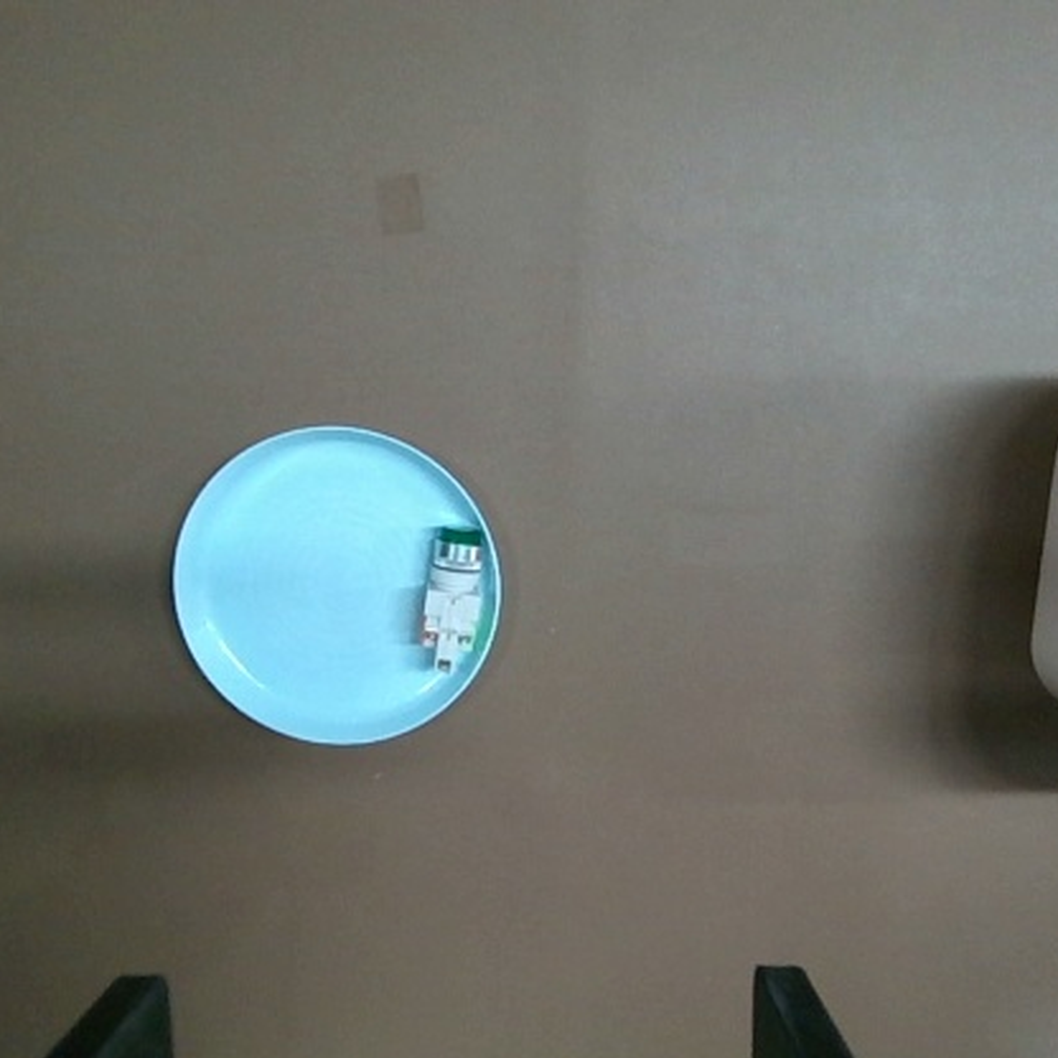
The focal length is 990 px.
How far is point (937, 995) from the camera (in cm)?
65.8
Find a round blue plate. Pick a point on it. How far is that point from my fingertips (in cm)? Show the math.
Where the fingertips would meet: at (468, 993), depth ≈ 16.4 cm
Round blue plate: at (303, 548), depth ≈ 56.9 cm
Forward = object depth − fingertip depth = 56.9 − 16.4 = 40.5 cm
Right of the fingertips ≈ -12.0 cm
Down from the fingertips ≈ -10.4 cm
Total distance = √(forward² + right² + down²) = √(40.5² + (-12.0)² + (-10.4)²) = 43.5 cm
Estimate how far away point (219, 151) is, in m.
0.52
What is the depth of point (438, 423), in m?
0.56
